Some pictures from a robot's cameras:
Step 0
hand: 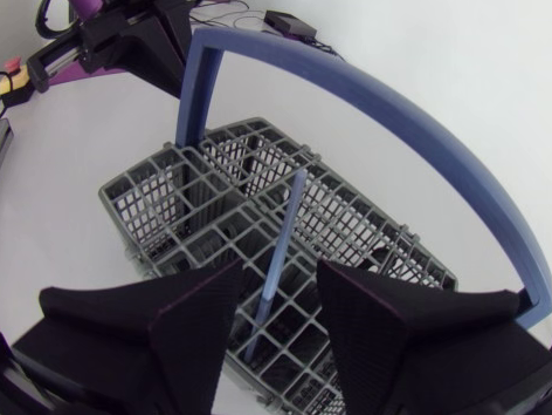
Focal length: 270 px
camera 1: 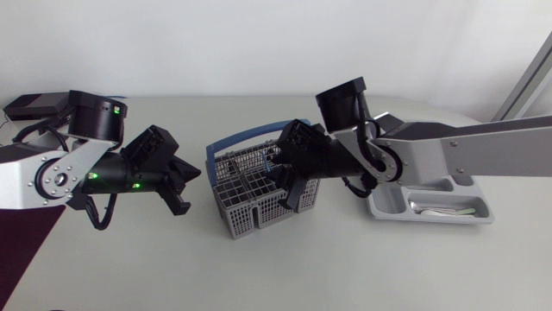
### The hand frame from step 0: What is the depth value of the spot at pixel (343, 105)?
Roughly 56.1 centimetres.

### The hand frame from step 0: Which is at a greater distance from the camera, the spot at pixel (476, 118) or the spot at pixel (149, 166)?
The spot at pixel (476, 118).

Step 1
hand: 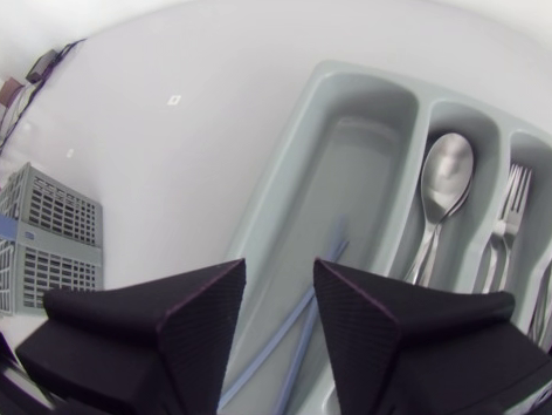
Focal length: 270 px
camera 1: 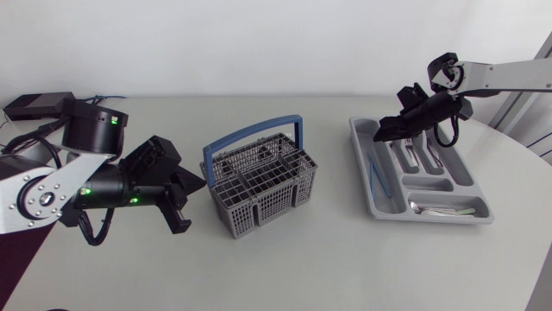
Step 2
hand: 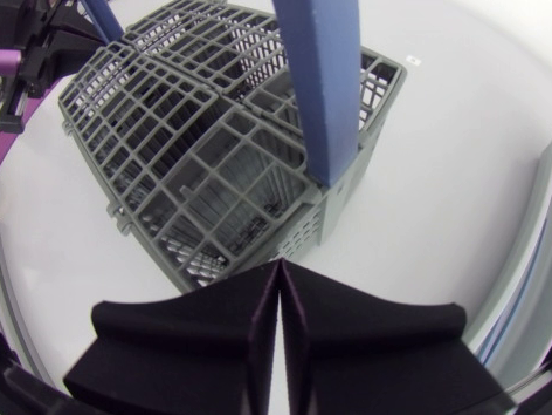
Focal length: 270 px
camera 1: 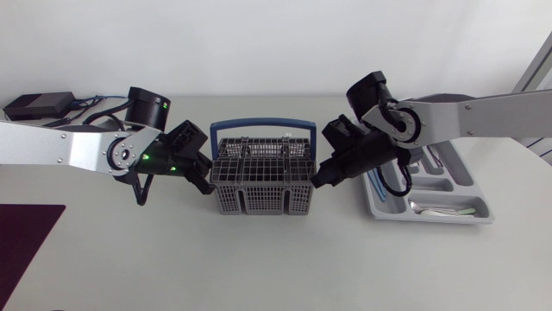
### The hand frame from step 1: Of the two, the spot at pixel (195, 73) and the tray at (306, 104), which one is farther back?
The spot at pixel (195, 73).

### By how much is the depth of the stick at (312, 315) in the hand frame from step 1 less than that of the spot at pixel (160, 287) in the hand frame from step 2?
3.2 centimetres.

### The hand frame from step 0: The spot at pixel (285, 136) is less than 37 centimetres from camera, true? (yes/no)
Yes.

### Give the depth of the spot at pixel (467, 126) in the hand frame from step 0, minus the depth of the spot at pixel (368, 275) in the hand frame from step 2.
29.0 centimetres.

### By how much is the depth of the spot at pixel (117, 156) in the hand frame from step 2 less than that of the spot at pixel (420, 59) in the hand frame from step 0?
42.7 centimetres.

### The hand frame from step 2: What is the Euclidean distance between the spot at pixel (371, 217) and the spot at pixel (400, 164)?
Roughly 6.0 centimetres.

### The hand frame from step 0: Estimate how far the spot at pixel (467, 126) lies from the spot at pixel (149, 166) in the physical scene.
Roughly 64.3 centimetres.

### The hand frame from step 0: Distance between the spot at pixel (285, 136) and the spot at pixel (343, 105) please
Roughly 41.5 centimetres.

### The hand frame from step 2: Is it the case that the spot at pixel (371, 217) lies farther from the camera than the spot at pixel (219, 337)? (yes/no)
Yes.

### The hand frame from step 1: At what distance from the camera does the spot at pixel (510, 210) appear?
Roughly 14.8 centimetres.

